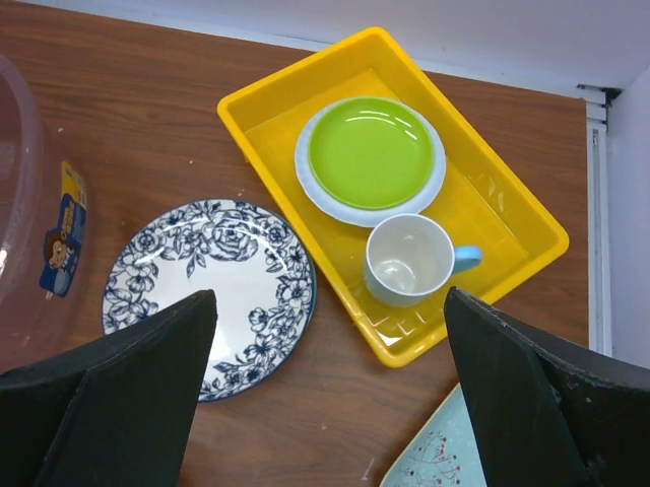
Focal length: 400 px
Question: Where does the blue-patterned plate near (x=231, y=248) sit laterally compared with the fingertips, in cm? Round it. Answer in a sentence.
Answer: Lining my fingers up with the blue-patterned plate near (x=231, y=248) takes a sideways move of 11 cm to the left.

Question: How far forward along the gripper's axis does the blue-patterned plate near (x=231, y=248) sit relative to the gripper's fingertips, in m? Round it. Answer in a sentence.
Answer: Depth-wise, along the approach, the blue-patterned plate near (x=231, y=248) lies in front of the fingers by 0.20 m.

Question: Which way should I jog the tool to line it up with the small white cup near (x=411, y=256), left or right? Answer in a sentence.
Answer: To bring the tool in line with the small white cup near (x=411, y=256), nudge it right.

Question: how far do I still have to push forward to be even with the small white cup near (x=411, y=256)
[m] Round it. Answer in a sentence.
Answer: The forward offset of the small white cup near (x=411, y=256) from the gripper's fingertips along the gripper's axis is 0.20 m.

